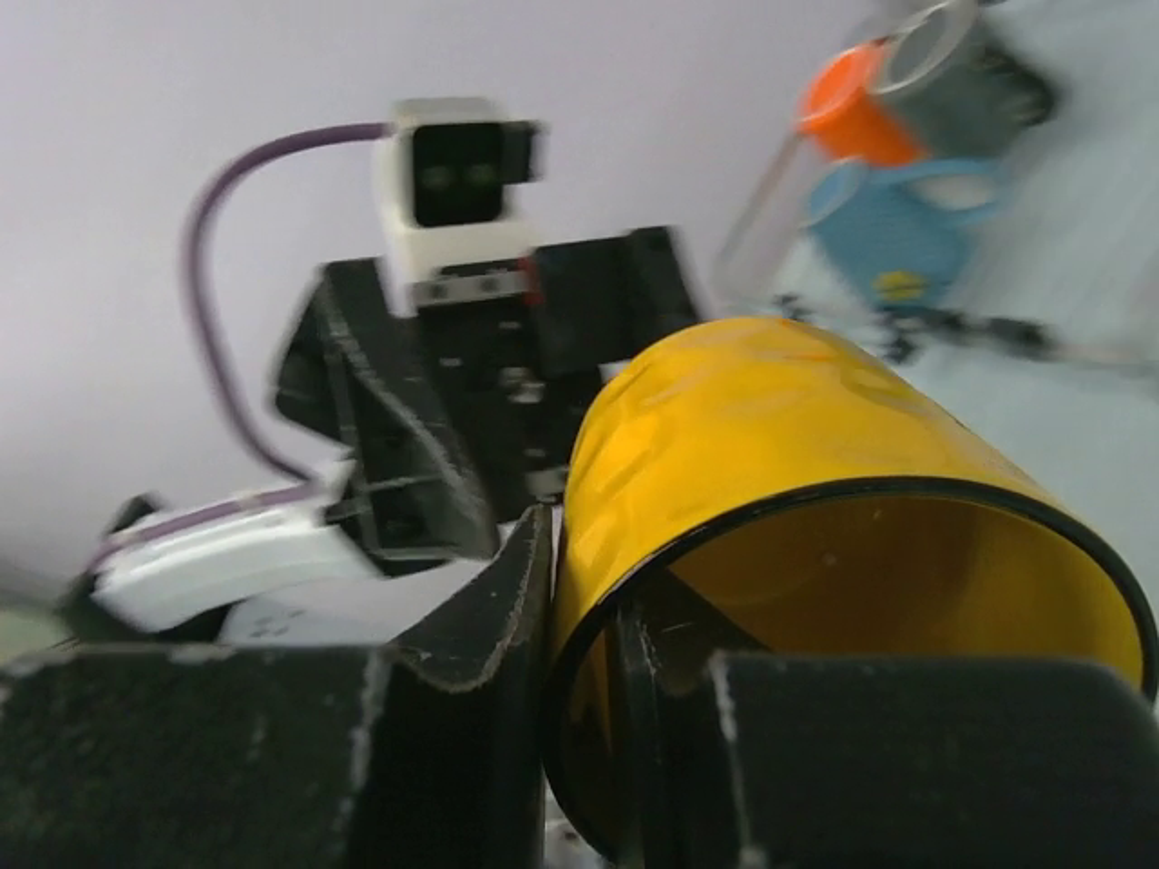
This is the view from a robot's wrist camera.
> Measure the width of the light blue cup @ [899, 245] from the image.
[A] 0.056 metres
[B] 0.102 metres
[B]
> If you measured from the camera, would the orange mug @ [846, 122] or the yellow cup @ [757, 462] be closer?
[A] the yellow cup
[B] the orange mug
[A]
